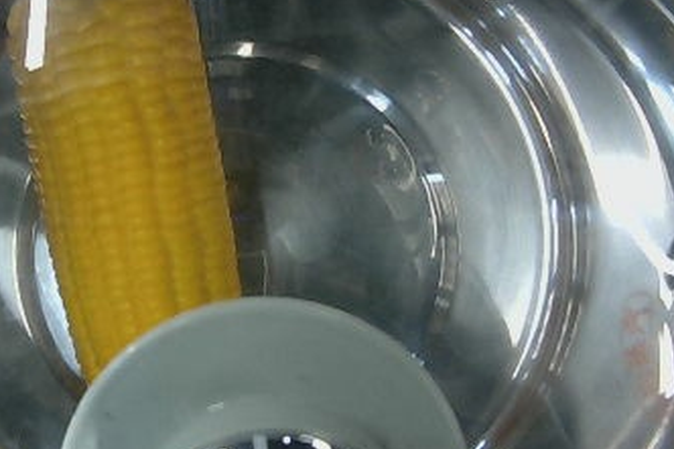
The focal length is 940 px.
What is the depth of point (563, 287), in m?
0.25
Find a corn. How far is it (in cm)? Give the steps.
Position in the image: (130, 169)
Opposite edges: (35, 182), (220, 148)
Span in pixels = √((220 − 35)² + (182 − 148)²) = 188 px
Actual span ≈ 4.8 cm
Depth = focal length × actual span ÷ span in pixels = 940 × 4.8 ÷ 188 = 24.0 cm
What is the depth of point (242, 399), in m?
0.15
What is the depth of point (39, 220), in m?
0.27
